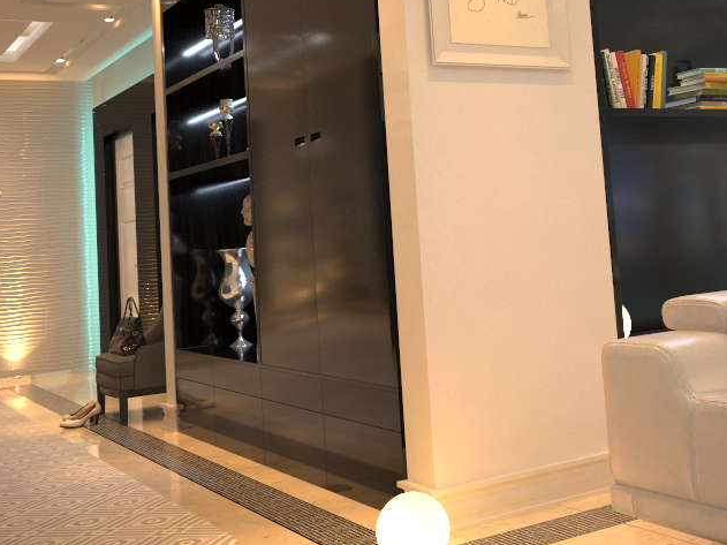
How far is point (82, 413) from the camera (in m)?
5.923
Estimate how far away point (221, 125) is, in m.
5.418
